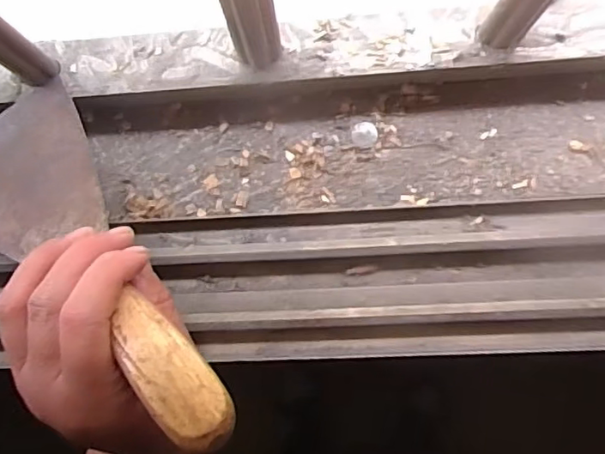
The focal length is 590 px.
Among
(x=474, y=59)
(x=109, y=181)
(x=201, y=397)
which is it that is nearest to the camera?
(x=201, y=397)

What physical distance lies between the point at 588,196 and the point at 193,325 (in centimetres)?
22.0

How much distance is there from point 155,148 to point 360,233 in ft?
0.430

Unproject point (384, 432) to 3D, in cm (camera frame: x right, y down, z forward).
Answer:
(14.9, 38.0, 109.5)

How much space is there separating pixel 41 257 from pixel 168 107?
0.432 ft

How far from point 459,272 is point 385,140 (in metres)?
0.084

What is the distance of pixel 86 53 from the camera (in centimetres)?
32.4

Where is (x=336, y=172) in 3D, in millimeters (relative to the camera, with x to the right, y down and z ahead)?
(19, -31, 338)

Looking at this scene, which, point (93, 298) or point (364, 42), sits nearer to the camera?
point (93, 298)

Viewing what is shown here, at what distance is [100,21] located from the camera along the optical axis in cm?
46.6

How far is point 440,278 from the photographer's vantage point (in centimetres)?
30.7

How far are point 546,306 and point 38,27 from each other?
0.363 metres

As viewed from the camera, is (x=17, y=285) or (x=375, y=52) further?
(x=375, y=52)

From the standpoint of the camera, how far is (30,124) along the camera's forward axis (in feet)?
1.001

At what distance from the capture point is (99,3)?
0.470 meters

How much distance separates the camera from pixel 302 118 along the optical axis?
13.42 inches

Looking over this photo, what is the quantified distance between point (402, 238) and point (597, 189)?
0.382 ft

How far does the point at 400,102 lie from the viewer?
0.338 metres

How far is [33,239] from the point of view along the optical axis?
0.272 meters

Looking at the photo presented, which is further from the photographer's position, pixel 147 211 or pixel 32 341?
pixel 147 211

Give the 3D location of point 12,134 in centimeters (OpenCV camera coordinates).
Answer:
(-15.3, -4.9, 30.5)

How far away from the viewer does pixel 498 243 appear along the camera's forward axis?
0.294m

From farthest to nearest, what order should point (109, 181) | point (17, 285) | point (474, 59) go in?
point (109, 181) > point (474, 59) > point (17, 285)
